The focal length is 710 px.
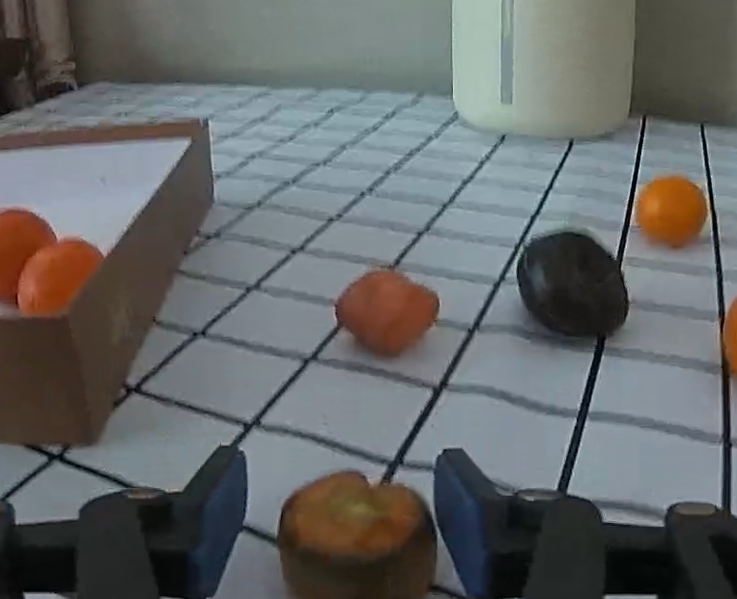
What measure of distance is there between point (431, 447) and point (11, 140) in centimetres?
31.0

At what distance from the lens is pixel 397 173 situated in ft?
1.407

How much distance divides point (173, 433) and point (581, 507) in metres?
0.154

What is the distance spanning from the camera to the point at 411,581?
13.3 cm

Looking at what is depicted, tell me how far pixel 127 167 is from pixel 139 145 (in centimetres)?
1.4

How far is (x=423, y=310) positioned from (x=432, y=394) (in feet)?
0.099

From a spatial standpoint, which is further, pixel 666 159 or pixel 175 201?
pixel 666 159

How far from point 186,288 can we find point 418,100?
1.156ft

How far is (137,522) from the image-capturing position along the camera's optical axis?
8.5 centimetres

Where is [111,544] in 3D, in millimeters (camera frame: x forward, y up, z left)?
(78, -29, 30)

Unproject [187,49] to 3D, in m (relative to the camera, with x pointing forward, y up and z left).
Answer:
(0.719, 0.266, 0.191)

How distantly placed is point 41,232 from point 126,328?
0.073 meters

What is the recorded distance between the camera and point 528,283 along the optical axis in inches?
10.07

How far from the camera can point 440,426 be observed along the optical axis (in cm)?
21.7

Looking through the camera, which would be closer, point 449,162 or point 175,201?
point 175,201

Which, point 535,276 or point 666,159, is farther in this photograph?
point 666,159

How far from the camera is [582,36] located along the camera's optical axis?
444mm

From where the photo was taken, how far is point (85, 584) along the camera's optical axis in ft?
0.227

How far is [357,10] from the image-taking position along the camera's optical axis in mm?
632

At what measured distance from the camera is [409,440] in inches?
8.37

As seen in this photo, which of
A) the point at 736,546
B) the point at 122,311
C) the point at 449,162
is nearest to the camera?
the point at 736,546

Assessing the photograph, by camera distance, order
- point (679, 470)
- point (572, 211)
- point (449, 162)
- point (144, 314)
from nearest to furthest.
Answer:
point (679, 470) < point (144, 314) < point (572, 211) < point (449, 162)

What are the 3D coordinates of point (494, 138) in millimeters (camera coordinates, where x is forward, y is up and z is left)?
(488, 111, -87)
